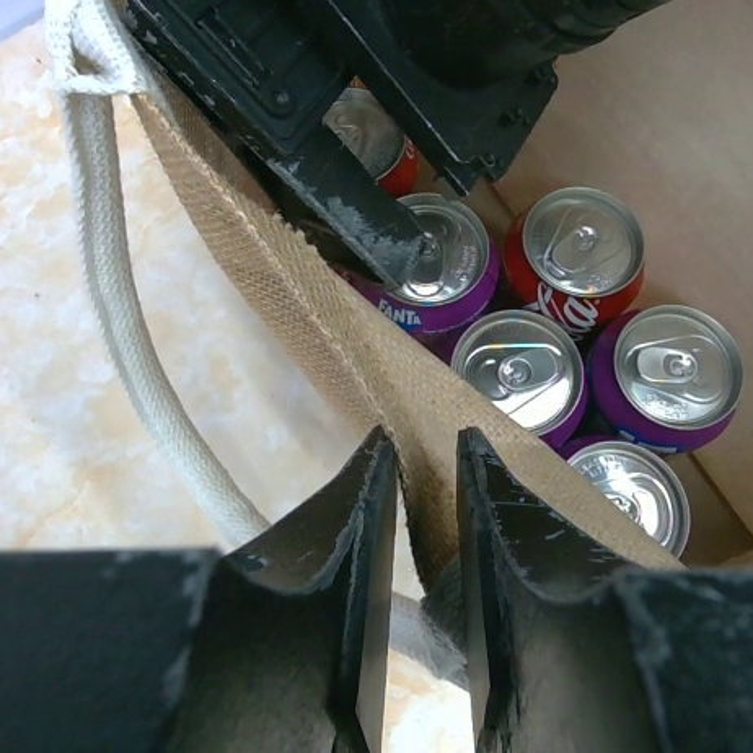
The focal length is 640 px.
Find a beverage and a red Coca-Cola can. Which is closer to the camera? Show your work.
Beverage: at (633, 476), depth: about 24.9 cm
Red Coca-Cola can: at (574, 251), depth: about 27.5 cm
Compare the depths: 24.9 < 27.5
Answer: beverage
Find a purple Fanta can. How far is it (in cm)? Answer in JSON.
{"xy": [447, 289], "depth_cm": 27.1}
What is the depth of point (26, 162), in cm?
41.4
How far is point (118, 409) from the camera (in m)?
0.36
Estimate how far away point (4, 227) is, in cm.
39.9
